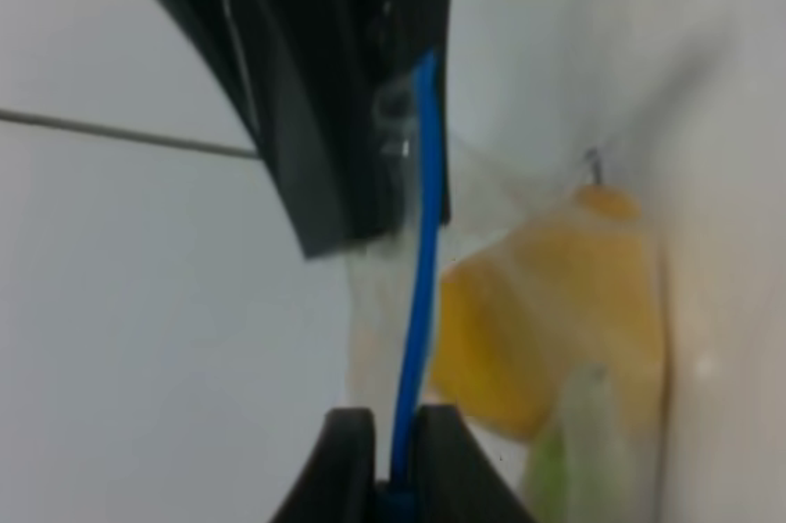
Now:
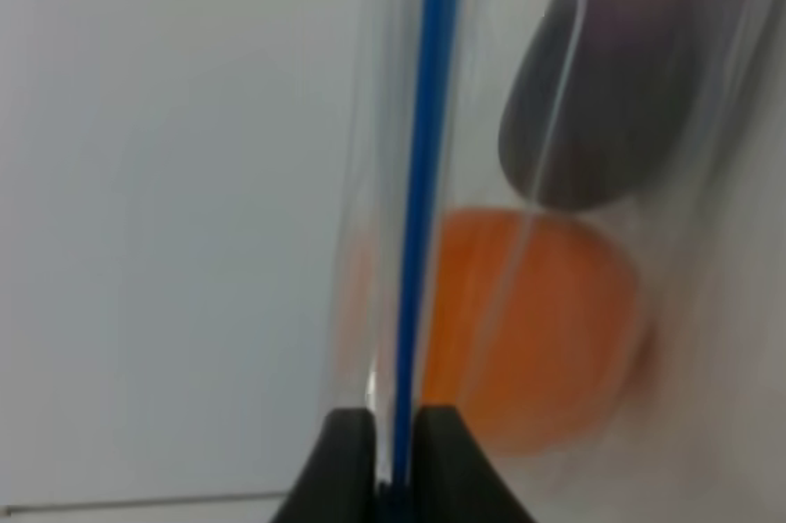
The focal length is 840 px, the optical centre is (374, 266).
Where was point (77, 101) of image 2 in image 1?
[28, 514]
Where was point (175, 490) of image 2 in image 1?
out of view
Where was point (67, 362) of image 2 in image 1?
out of view
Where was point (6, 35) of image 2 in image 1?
out of view
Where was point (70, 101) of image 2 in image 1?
[21, 514]
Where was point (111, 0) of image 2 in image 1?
[78, 424]
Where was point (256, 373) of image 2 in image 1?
out of view
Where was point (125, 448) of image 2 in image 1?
out of view
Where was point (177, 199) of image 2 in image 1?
out of view
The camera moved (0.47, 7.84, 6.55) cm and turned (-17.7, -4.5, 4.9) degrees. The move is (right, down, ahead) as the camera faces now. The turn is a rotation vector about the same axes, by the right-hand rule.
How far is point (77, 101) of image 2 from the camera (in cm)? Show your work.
In image 1: (28, 514)
Lens distortion: small
Corrected for the turn = (28, 514) rotated by (17.7, 4.5, -4.9) degrees = (127, 268)
Parallax in y = 268 - 101 = 167 px
Pixels from centre = 268 - 266 = 2 px
Depth = (focal length × move down - pixels from centre × move ahead) / parallax = (840 × 7.84 - 2 × 6.55) / 167 = (6585.6 - 13.1) / 167 = 6572.5 / 167 = 39.4 cm
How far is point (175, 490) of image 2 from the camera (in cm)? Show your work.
In image 1: out of view, so can't triangulate
Depth by eye ≈ 44.1 cm
